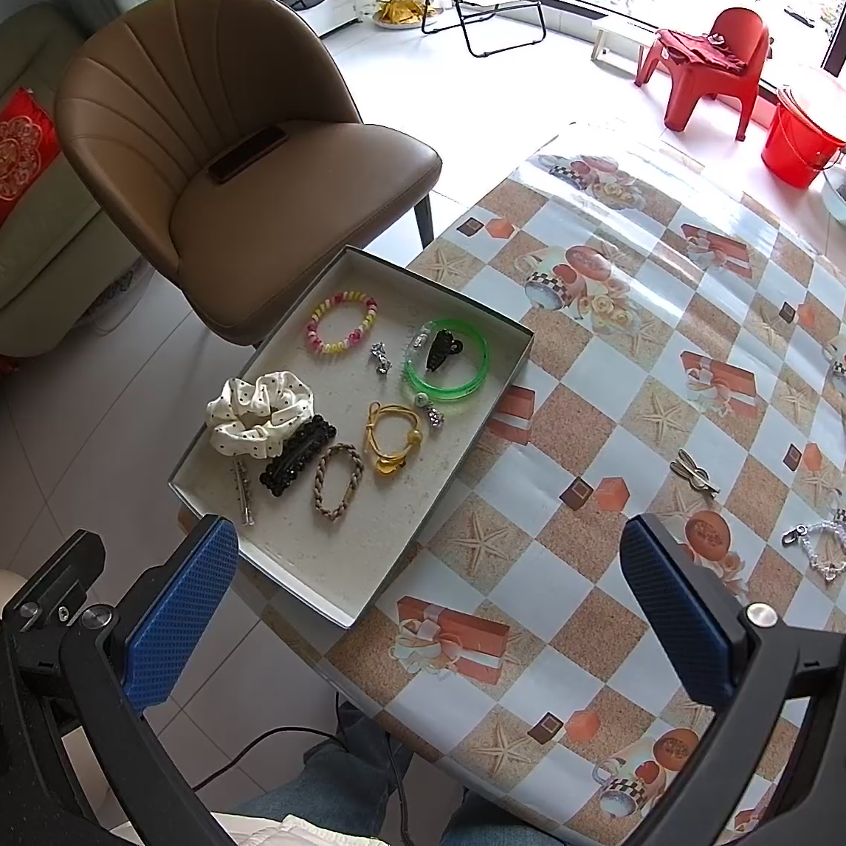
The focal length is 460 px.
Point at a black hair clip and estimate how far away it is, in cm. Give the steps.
Location: (297, 455)
Edge pixels: (266, 488), (327, 420)
Size in pixels = sqrt((327 - 266)^2 + (488 - 420)^2) = 91 px
Real size ≈ 8.1 cm
Depth = focal length * real size / size in pixels = 460 * 8.1 / 91 = 40.9 cm
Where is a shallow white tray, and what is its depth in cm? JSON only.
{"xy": [359, 596], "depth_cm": 33.9}
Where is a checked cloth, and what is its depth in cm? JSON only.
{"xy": [661, 345], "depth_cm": 40.8}
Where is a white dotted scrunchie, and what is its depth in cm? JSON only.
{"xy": [259, 415], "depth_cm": 38.2}
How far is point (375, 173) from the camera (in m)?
0.694
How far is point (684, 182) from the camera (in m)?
0.480
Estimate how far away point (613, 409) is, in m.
0.388
